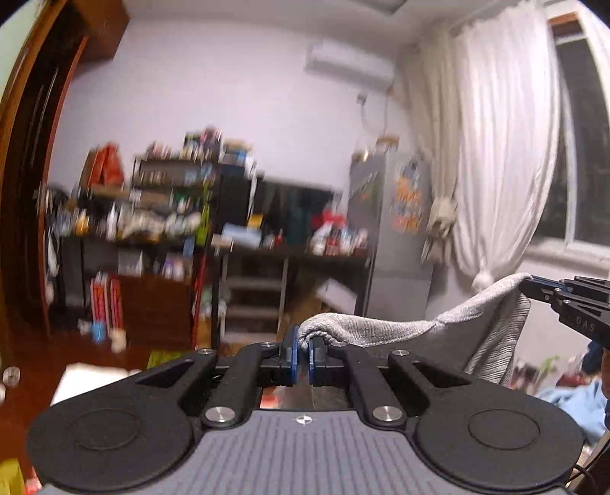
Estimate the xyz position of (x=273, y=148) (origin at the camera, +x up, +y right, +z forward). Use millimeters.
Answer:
(902, -249, 2044)

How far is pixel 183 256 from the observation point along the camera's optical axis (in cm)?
160.5

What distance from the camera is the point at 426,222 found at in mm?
1844

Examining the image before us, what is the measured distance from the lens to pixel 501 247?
52.88 inches

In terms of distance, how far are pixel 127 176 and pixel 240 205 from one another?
969mm

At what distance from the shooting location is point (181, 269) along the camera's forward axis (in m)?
1.666

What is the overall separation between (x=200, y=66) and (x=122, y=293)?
6.085 feet

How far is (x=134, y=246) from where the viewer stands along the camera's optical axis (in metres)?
1.605

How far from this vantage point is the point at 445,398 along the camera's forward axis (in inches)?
2.42

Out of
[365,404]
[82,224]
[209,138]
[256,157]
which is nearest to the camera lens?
[365,404]

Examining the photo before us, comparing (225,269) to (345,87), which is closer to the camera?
(225,269)

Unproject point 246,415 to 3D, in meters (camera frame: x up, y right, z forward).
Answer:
(-0.036, -0.014, 0.060)

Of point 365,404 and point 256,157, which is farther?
point 256,157

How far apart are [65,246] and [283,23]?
8.845ft

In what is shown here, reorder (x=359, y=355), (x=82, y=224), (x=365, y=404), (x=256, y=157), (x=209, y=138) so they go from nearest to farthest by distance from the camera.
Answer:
(x=365, y=404), (x=359, y=355), (x=82, y=224), (x=209, y=138), (x=256, y=157)

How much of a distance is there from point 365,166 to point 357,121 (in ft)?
1.907

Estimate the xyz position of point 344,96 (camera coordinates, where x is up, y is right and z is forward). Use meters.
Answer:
(1.488, 0.339, 2.170)

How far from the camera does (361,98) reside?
2.222 meters

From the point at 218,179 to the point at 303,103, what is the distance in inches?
40.86

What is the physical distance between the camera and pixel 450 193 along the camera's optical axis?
1697mm

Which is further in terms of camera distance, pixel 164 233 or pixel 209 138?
pixel 209 138

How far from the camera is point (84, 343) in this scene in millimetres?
1436

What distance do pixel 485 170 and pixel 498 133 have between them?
0.855ft
